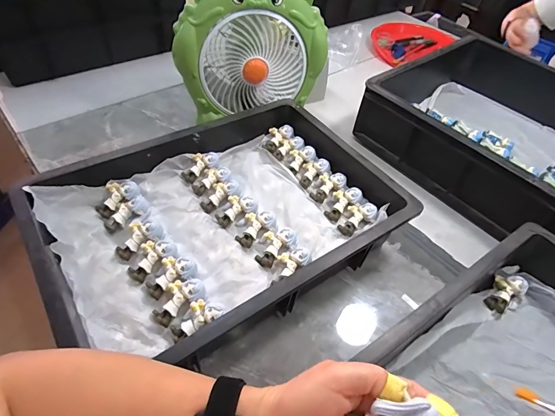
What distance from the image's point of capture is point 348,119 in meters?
0.763

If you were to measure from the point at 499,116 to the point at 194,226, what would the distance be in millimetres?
733

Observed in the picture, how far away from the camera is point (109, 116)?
2.414 feet

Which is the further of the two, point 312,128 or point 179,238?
point 312,128

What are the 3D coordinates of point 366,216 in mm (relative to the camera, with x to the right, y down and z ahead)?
(130, 13, 518)

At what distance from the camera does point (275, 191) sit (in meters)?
0.559

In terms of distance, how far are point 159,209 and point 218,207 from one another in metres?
0.083

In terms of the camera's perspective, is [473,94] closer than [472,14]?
Yes

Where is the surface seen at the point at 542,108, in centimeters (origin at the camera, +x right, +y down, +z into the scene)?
(57.5, -21.6, 77.8)

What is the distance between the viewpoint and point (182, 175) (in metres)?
0.564

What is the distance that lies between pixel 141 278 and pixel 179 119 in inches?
17.04

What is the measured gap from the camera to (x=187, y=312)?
0.414 metres

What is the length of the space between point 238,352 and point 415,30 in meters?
1.032

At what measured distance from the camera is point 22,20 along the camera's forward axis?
0.772m

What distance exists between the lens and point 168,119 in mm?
753

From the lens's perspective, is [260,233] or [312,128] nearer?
[260,233]

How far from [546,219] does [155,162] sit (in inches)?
22.77

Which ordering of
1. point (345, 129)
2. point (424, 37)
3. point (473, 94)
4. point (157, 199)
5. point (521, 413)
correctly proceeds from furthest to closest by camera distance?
point (424, 37), point (473, 94), point (345, 129), point (157, 199), point (521, 413)

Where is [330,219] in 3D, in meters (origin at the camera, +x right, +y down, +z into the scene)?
(0.080, 0.017, 0.540)

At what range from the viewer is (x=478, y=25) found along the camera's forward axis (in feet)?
7.101

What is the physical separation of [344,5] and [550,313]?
95.9cm

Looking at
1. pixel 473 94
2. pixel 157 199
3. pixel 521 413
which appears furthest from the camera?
pixel 473 94

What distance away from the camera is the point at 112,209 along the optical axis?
508 millimetres
